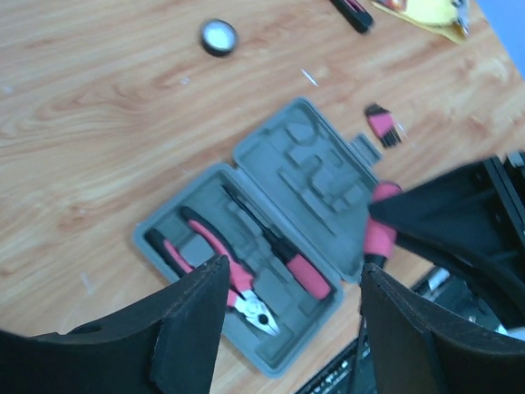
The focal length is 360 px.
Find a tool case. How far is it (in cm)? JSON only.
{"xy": [306, 181], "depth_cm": 41.8}
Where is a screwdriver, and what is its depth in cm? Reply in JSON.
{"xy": [305, 272], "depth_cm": 37.8}
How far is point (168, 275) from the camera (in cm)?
33.2
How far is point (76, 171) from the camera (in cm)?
34.2
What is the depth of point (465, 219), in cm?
22.3
